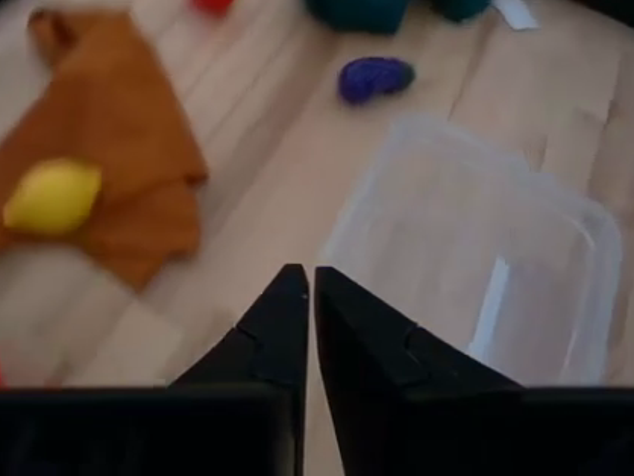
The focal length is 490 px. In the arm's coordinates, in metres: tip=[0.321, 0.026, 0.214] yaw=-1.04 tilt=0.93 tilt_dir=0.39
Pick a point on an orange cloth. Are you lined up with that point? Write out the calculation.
Orange cloth: pixel (105, 119)
Spot straight below the gripper: (215, 434)
Error right in the image ≈ -0.093 m
Error up in the image ≈ 0.196 m
Image right, in the arm's axes = (cos(yaw), sin(yaw)) = (cos(-1.04), sin(-1.04)) = (0.506, -0.862)
Image up, in the arm's axes = (-sin(yaw), cos(yaw)) = (0.862, 0.506)
Move = error right × image right + error up × image up = -0.093 × (0.506, -0.862) + 0.196 × (0.862, 0.506) = (0.122, 0.179) m
Goal = tip + move = (0.321, 0.026) + (0.122, 0.179) = (0.443, 0.205) m
Length of the move = √(0.122² + 0.179²) = 0.217 m
Lined up (within 0.02 m)? 0.217 ≥ 0.02, so no
